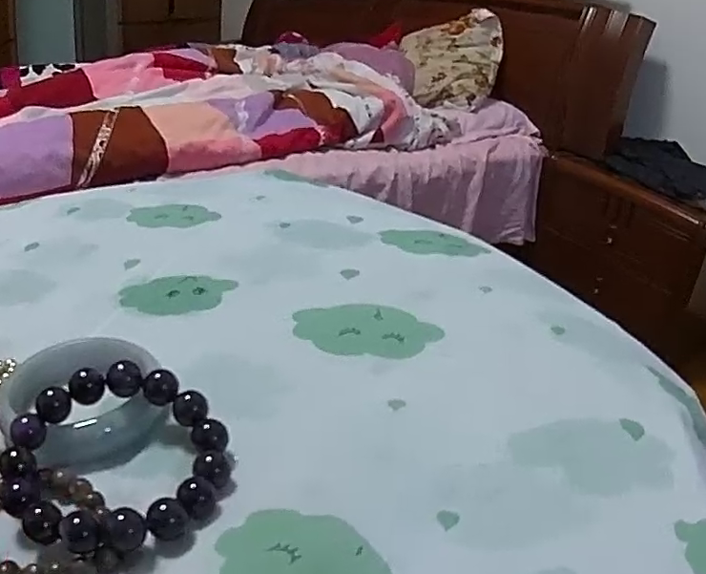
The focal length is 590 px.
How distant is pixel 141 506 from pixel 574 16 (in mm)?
1823

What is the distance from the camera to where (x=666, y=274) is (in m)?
1.32

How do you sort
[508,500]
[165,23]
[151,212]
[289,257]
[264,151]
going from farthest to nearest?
1. [165,23]
2. [264,151]
3. [151,212]
4. [289,257]
5. [508,500]

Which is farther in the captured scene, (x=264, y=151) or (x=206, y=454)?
(x=264, y=151)

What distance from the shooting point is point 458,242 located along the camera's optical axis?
0.38 meters

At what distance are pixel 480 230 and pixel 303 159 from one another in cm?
52.5

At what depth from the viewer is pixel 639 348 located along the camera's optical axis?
11.87 inches

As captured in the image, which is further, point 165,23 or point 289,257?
point 165,23

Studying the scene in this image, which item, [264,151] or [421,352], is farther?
[264,151]

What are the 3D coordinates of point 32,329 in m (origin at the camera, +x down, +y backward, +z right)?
(0.015, -0.274, -0.166)

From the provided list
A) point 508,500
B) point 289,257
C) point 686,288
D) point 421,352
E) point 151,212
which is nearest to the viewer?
point 508,500

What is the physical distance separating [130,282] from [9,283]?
0.08 m

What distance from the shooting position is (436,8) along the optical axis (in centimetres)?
191.8

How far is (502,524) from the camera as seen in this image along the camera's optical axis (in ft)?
0.56

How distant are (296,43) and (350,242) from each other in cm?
224.6

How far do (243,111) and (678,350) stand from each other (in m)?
1.22

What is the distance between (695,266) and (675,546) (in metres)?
1.31

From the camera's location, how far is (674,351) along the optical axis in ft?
4.51

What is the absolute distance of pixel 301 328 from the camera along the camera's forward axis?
0.923 ft

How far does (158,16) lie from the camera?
3134 millimetres

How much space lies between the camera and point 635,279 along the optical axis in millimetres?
1392

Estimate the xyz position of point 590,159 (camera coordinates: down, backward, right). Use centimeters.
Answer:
(-39.8, -156.6, 67.1)

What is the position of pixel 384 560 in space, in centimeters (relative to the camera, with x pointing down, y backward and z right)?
(7.9, -15.8, 1.0)
